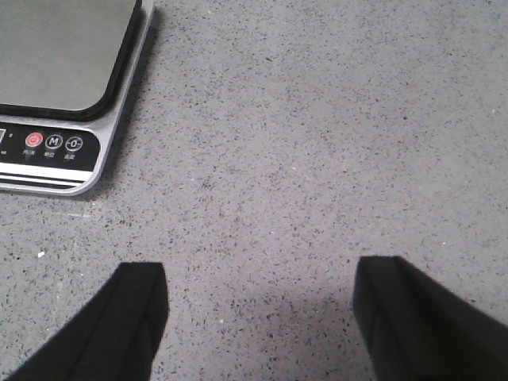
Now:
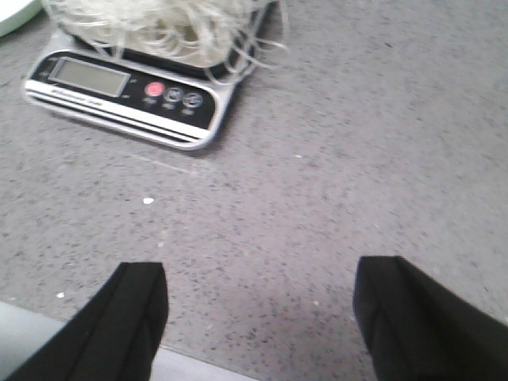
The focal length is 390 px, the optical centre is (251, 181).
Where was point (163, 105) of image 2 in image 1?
[44, 154]
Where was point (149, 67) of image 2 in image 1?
[25, 118]
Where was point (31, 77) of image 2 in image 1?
out of view
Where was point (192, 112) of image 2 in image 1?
[75, 156]
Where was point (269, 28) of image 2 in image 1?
[152, 59]
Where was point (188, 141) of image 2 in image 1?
[73, 186]
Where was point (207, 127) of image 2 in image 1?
[92, 168]
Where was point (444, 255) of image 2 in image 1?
[339, 248]
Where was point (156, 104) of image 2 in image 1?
[36, 154]
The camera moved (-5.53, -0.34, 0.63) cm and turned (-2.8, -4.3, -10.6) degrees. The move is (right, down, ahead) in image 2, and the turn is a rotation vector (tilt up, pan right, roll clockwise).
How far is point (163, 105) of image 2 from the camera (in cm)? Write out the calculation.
Match in image 1: (44, 154)
Lens distortion: small
Without the rotation = (44, 154) rotated by (2.8, 4.3, 10.6) degrees = (89, 102)
Disparity in x = 89 - 163 = -74 px
Pixels from centre = 89 - 251 = -162 px
Depth = (focal length * move right - pixels from centre * move ahead) / disparity = (390 * (-5.53) - (-162) * 0.63) / (-74) = (-2156.7 - (-102.06)) / (-74) = -2054.64 / (-74) = 27.8 cm
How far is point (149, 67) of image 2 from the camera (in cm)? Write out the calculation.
Match in image 1: (25, 118)
Lens distortion: small
Without the rotation = (25, 118) rotated by (2.8, 4.3, 10.6) degrees = (77, 64)
Disparity in x = 77 - 149 = -72 px
Pixels from centre = 77 - 251 = -174 px
Depth = (focal length * move right - pixels from centre * move ahead) / disparity = (390 * (-5.53) - (-174) * 0.63) / (-72) = (-2156.7 - (-109.62)) / (-72) = -2047.08 / (-72) = 28.4 cm
